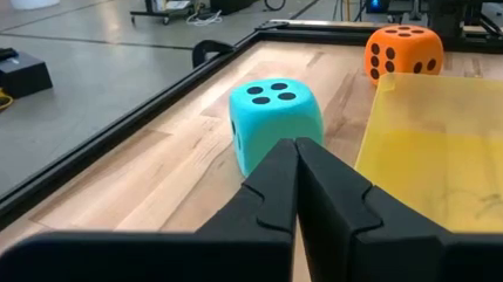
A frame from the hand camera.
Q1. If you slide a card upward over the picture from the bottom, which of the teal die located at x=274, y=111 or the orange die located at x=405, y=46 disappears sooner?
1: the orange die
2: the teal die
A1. 2

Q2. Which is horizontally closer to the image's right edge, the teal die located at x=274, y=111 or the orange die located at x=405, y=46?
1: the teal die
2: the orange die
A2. 2

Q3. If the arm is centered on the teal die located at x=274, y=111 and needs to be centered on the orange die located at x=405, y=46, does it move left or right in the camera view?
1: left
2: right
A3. 2

